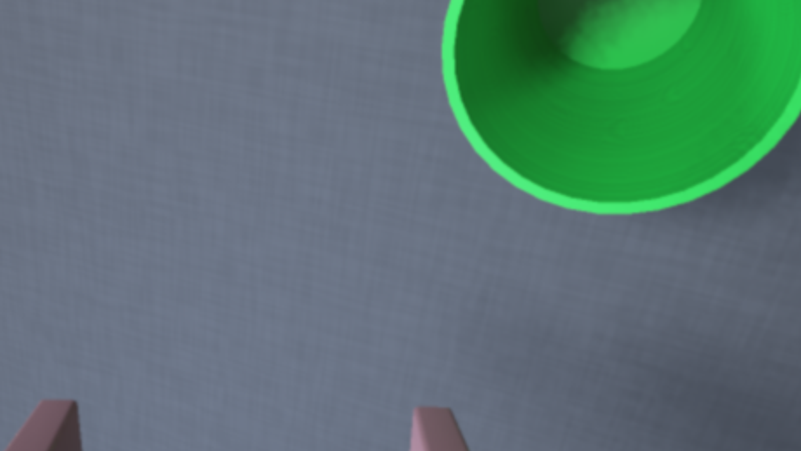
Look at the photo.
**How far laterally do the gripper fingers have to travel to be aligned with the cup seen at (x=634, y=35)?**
13 cm right

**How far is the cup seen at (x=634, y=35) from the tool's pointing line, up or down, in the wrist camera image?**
6 cm up

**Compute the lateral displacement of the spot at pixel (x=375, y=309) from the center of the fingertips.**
5 cm right

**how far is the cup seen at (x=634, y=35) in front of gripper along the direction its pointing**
16 cm

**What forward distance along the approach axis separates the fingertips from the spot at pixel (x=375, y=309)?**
20 cm

